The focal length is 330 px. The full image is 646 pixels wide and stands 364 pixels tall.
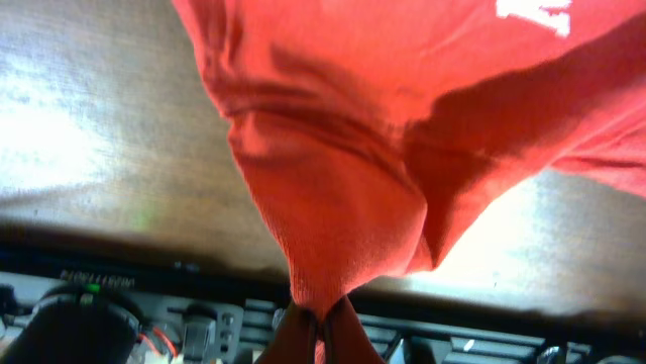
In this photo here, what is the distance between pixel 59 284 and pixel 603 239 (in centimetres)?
37.3

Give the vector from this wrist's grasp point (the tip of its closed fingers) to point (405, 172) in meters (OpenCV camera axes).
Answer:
(0.049, -0.040, 0.097)

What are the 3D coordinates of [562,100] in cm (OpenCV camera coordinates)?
(12.5, -4.3, 17.0)

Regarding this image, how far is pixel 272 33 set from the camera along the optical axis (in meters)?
0.156

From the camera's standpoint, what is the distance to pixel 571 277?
256 millimetres

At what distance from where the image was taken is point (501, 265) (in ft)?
0.814

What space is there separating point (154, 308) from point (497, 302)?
0.267 meters

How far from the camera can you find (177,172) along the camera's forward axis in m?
0.200

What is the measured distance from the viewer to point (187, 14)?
0.483ft

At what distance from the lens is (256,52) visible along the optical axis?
15.9 centimetres

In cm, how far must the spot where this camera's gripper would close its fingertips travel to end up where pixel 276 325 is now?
17.7

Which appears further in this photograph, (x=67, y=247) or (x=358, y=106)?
(x=67, y=247)

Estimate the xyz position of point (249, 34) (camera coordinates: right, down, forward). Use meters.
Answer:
(-0.035, -0.070, 0.155)

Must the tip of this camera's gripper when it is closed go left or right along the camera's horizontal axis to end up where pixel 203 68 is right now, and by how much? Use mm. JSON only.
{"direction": "left", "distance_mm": 58}

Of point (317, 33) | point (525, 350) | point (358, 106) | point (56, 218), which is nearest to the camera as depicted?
point (317, 33)

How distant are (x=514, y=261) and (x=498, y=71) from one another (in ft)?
0.489

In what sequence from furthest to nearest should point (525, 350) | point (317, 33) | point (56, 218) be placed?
point (525, 350), point (56, 218), point (317, 33)

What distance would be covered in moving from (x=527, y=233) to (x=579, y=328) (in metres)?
0.138

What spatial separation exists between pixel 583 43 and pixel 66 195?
0.309 meters

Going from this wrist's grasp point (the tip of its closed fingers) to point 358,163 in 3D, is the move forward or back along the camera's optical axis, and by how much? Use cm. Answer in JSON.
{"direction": "forward", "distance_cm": 8.4}

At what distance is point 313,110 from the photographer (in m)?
0.176

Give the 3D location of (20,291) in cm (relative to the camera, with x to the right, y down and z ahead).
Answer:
(-19.9, 7.1, 21.3)

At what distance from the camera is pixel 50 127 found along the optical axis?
0.183 metres

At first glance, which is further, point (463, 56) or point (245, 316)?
point (245, 316)

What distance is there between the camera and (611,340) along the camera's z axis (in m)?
0.286

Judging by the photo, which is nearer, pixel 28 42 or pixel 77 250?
pixel 28 42

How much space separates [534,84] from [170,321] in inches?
10.88
